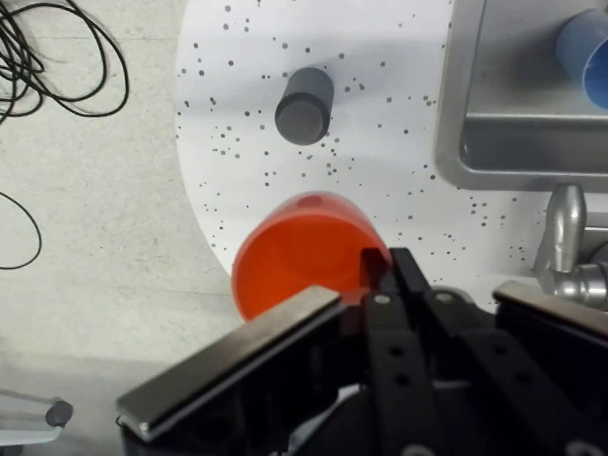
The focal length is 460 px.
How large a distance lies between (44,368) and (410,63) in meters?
1.507

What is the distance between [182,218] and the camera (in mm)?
1031

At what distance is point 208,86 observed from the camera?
0.281 metres

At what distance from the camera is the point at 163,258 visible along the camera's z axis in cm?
110.2

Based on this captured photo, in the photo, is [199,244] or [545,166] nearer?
[545,166]

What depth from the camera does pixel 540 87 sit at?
12.56 inches

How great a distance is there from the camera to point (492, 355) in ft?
0.303

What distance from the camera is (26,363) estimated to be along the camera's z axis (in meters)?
1.402

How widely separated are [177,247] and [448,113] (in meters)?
0.900

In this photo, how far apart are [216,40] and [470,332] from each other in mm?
225

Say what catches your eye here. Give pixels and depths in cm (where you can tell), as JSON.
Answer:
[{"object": "orange cup", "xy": [301, 253]}, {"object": "dark grey cylinder", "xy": [304, 106], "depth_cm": 22.4}]

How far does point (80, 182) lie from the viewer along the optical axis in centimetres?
101.2

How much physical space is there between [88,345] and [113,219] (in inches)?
18.59

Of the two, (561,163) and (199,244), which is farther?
(199,244)

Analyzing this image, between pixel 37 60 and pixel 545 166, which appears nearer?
pixel 545 166

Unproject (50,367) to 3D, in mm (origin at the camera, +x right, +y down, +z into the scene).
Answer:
(-753, 417, 1401)

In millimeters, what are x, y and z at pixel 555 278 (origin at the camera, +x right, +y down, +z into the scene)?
(149, 30, 274)

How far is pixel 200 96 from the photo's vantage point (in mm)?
286
